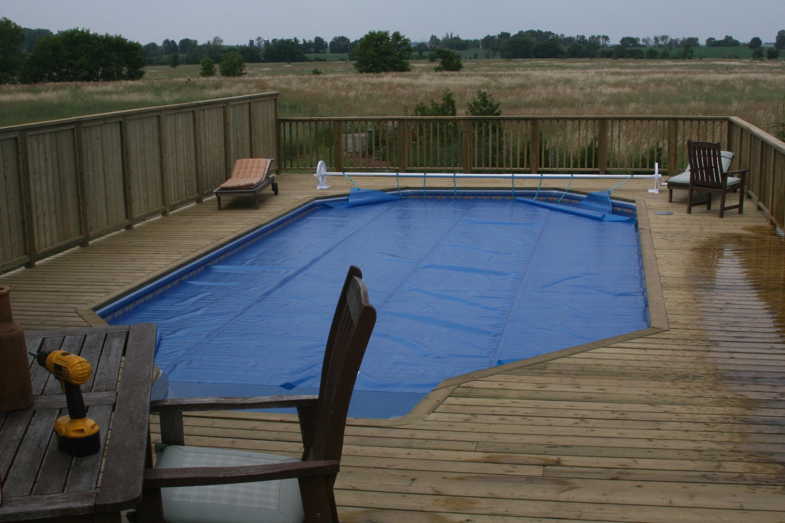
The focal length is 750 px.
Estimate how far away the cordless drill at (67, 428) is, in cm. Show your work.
Endpoints: (57, 350), (89, 455)
Real span ~ 26.4 cm
Apparent span = sqrt((89 - 57)**2 + (455 - 350)**2) = 110 px
Distance = focal length * real span / apparent span = 750 * 26.4 / 110 = 180.0 cm
